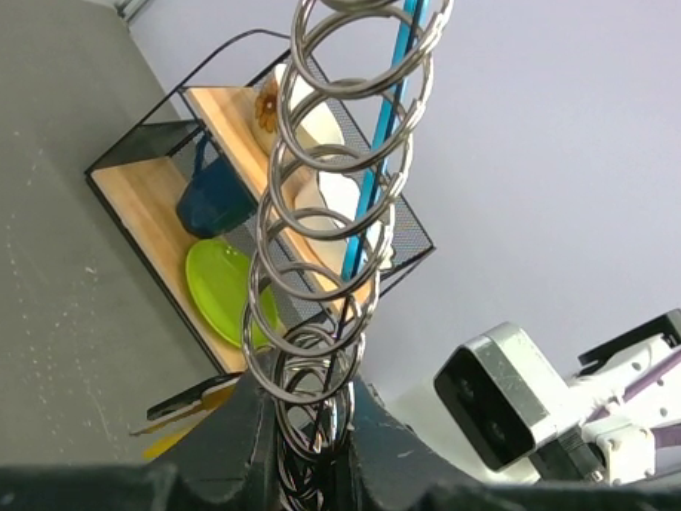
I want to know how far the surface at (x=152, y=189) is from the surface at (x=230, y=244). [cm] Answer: 12.9
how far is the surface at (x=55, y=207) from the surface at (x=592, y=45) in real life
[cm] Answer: 64.8
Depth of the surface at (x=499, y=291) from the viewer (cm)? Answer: 83.5
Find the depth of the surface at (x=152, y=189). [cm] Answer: 70.6
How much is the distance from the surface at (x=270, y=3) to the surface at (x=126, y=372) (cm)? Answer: 59.6
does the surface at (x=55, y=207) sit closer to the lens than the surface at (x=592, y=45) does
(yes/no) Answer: yes
